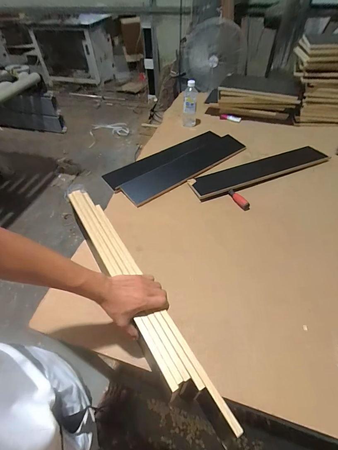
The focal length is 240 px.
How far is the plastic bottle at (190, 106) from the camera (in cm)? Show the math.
Endpoints: (191, 79), (188, 127)
Physical size ≈ 23.2 cm
Size in the image = √((191 − 188)² + (127 − 79)²) = 48 px
Distance from the camera = focal length × physical size / size in the image = 240 × 23.2 / 48 = 116.0 cm
